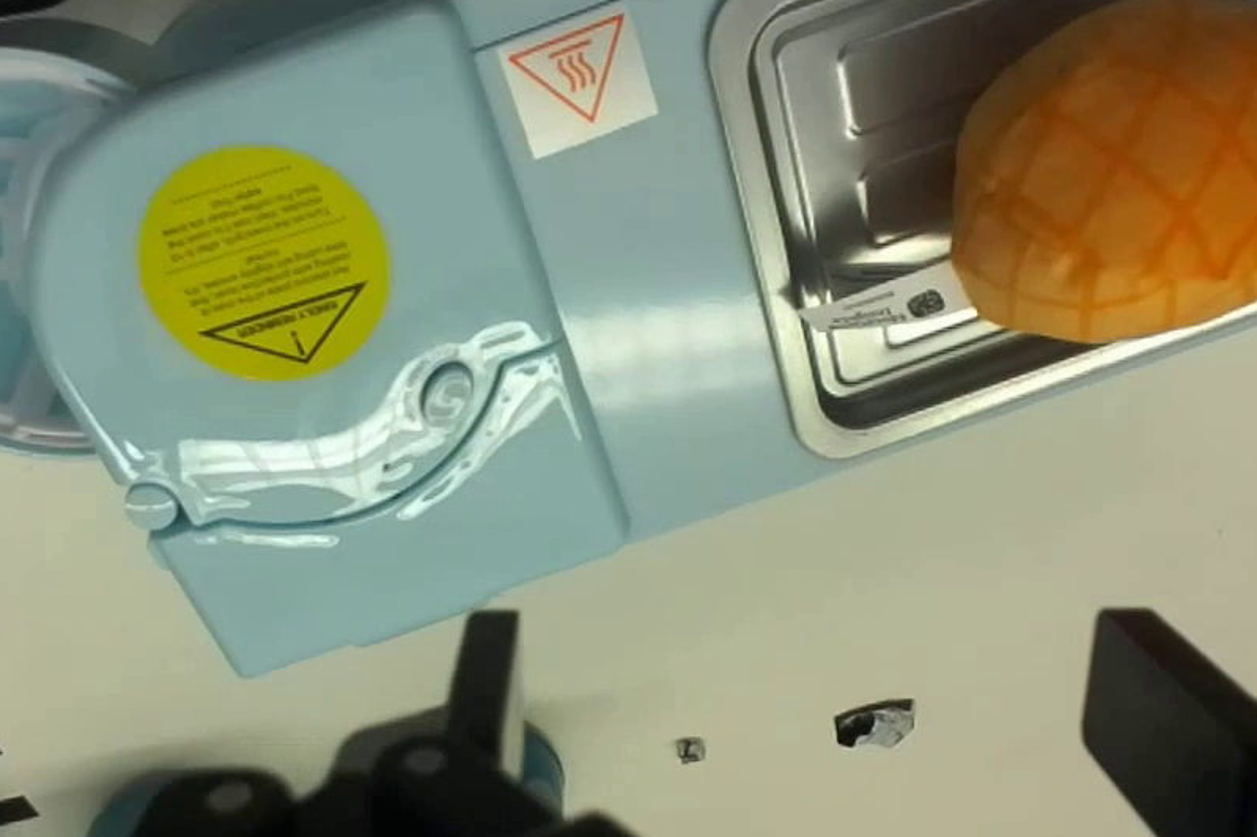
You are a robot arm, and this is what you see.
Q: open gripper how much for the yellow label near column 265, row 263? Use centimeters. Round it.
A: I'd estimate 6 centimeters.
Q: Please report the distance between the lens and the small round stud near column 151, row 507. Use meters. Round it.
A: About 0.34 meters.
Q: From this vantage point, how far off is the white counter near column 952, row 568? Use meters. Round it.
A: The depth is 0.66 meters.
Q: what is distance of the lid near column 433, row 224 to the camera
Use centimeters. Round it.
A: About 31 centimeters.
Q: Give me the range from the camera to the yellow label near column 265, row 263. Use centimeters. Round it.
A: The depth is 31 centimeters.
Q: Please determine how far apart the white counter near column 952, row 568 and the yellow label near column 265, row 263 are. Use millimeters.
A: Roughly 475 millimeters.
